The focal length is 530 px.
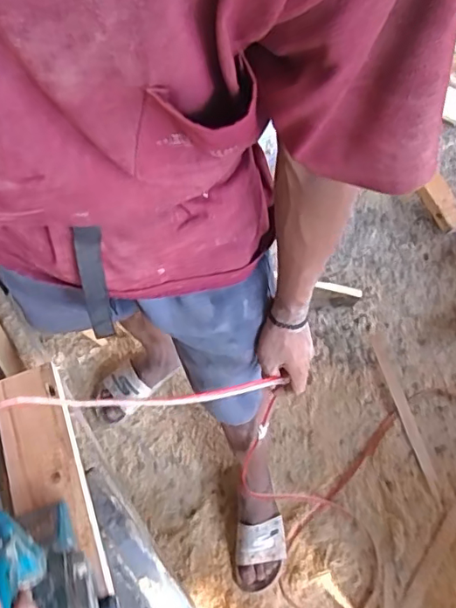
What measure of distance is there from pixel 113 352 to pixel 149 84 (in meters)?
1.156

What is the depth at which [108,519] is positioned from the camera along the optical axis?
53.3cm

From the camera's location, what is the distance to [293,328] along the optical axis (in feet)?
2.077

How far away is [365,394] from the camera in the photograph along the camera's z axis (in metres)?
1.325

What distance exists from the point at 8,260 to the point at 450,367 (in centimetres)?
114.7

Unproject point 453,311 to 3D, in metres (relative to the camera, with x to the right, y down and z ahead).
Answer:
(0.619, 0.019, 1.433)

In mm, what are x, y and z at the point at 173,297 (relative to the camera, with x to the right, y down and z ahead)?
(-62, -8, 604)

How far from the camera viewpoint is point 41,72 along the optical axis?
0.267 m

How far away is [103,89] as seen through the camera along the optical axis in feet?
0.917

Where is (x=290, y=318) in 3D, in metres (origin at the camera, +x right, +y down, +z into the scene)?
(0.073, 0.016, 0.619)

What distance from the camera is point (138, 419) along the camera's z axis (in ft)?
4.276

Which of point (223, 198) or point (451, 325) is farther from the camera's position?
point (451, 325)

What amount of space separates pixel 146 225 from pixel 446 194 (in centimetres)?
132.2

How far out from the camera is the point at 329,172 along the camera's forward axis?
362mm

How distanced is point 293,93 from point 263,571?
1.069 meters

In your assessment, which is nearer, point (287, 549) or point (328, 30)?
point (328, 30)

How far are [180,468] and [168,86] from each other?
109.2cm

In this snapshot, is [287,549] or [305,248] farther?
[287,549]

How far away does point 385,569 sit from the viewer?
1.145 meters

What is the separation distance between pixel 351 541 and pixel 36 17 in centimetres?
119.0

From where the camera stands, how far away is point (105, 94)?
11.18 inches

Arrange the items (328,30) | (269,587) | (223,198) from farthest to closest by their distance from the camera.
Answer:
1. (269,587)
2. (223,198)
3. (328,30)

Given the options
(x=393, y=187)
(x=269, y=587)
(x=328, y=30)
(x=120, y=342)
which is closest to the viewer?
(x=328, y=30)
